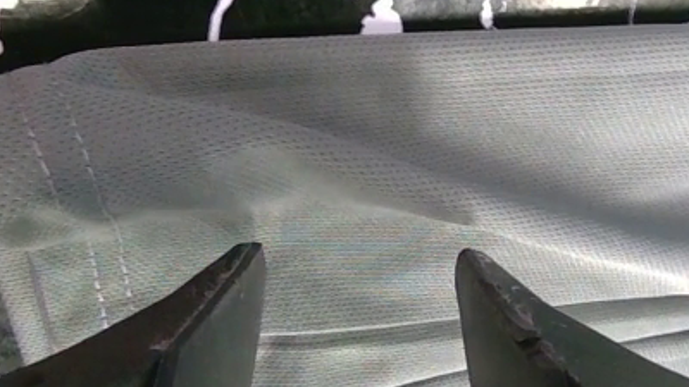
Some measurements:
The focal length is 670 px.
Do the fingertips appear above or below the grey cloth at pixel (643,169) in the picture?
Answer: In the picture, the fingertips are below the grey cloth at pixel (643,169).
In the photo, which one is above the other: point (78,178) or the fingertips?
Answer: In the photo, point (78,178) is above the fingertips.
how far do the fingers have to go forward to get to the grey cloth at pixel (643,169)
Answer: 2.5 cm along the approach axis.
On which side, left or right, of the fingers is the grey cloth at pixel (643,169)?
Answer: Confirmed: right.
